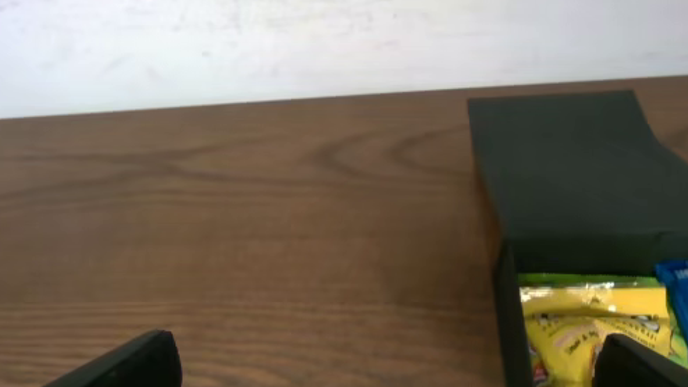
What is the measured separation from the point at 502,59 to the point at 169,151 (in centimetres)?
42.9

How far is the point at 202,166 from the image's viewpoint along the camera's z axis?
1.806 ft

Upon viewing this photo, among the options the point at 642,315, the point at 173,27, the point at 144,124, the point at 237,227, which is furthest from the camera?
the point at 144,124

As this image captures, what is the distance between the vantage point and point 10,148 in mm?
622

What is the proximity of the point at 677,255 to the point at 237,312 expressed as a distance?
0.389 metres

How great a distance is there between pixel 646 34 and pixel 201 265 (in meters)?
0.573

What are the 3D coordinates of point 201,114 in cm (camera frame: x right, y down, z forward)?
(-18.4, -10.2, 60.7)

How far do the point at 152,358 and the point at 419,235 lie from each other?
378 millimetres

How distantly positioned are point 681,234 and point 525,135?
0.681 ft

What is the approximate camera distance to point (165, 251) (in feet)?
1.595

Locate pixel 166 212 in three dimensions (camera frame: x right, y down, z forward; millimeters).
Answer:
(-194, 21, 516)

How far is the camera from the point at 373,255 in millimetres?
444

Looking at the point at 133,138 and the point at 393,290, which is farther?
the point at 133,138

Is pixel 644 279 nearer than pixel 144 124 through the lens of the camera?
Yes

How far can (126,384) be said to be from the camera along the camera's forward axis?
0.265ft

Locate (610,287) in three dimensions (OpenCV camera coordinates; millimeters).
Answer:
(206, 73, 331)

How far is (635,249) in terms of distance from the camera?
34.6 cm

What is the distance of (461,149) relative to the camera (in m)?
0.506

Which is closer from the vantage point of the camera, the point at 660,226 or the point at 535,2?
the point at 660,226

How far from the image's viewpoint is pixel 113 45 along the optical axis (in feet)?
1.942

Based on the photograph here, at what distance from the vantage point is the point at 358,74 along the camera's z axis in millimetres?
592

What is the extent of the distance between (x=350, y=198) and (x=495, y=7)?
0.910 ft

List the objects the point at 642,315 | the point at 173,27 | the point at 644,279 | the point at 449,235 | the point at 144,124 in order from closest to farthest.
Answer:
the point at 642,315 < the point at 644,279 < the point at 449,235 < the point at 173,27 < the point at 144,124
